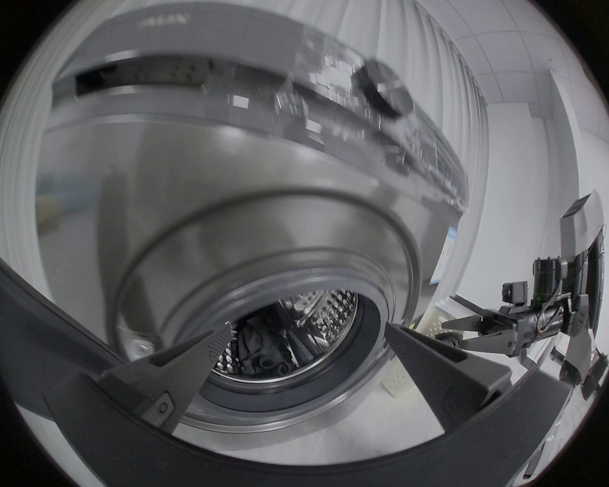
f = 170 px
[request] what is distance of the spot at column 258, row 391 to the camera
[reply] 25.7 cm
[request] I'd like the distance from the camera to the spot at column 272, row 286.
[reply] 13.6 cm
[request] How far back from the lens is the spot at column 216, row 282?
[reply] 12.1 cm
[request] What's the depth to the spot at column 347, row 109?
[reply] 9.8 cm
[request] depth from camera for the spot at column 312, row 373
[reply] 30.9 cm
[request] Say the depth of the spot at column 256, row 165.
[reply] 9.7 cm
